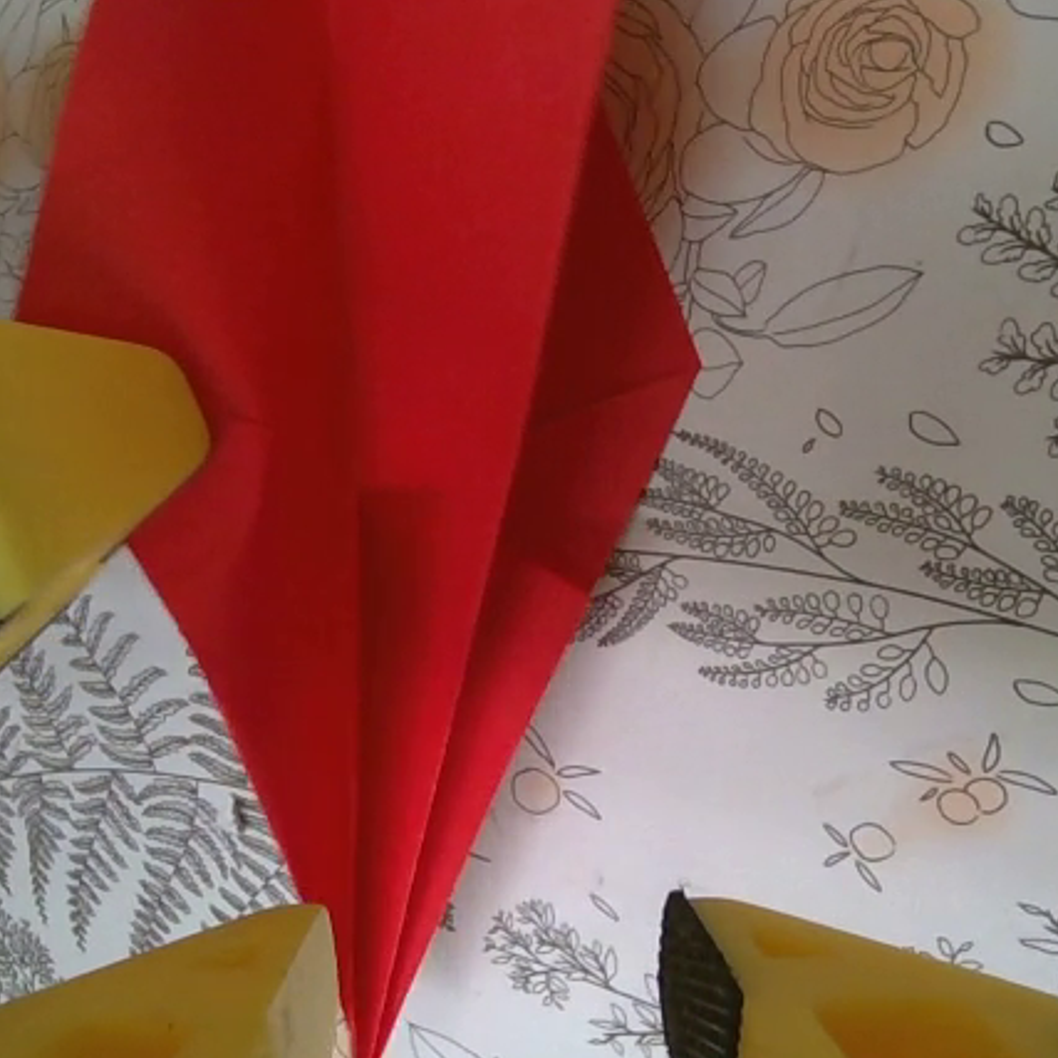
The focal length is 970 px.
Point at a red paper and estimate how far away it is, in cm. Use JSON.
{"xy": [362, 479], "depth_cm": 13.2}
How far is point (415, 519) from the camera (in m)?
0.13
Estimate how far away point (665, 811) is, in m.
0.15
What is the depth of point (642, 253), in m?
0.14
